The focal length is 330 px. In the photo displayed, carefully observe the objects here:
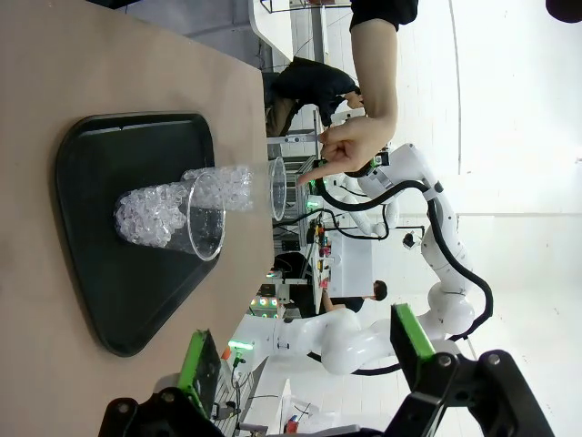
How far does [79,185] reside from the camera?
0.268 meters

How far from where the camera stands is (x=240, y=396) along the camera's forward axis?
1020 mm

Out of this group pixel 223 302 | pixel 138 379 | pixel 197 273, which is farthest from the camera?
pixel 223 302

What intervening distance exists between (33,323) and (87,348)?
80 millimetres

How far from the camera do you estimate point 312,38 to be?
3.379 m

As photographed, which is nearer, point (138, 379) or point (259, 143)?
point (138, 379)

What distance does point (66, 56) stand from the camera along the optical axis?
8.73 inches

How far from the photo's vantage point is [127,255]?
1.154 ft

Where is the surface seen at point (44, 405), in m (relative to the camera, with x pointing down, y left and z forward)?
(0.157, 0.239, 0.208)

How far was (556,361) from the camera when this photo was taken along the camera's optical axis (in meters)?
2.668

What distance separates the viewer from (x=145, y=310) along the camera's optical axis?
1.260 feet

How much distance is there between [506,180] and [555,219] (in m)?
1.031

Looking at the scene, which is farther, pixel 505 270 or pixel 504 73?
pixel 505 270

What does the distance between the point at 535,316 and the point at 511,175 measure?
74.40 inches

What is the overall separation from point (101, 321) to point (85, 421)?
0.117 meters

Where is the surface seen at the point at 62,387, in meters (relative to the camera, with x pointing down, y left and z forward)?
(0.148, 0.233, 0.237)

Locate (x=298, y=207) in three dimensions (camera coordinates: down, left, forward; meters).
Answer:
(-0.226, 0.007, 2.491)

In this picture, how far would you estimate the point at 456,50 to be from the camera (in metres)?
3.223

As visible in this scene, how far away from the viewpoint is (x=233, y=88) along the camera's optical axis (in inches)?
25.50

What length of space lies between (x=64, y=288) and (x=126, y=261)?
0.101 meters

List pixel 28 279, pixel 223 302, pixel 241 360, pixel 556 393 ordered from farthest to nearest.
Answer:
1. pixel 556 393
2. pixel 241 360
3. pixel 223 302
4. pixel 28 279

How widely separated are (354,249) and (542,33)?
12.797 feet

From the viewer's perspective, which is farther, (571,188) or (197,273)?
(571,188)
